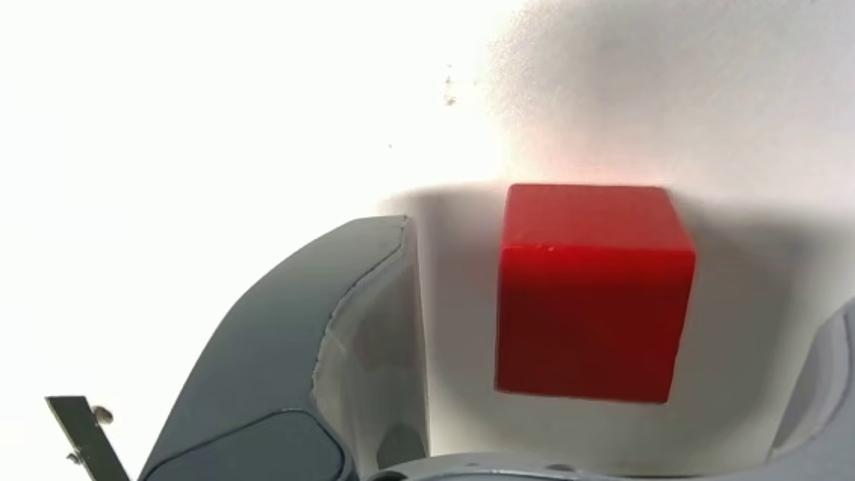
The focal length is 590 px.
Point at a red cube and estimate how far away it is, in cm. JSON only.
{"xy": [596, 259], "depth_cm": 11.9}
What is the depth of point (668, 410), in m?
0.183
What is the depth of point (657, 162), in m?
0.150
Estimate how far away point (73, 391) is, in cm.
23.2
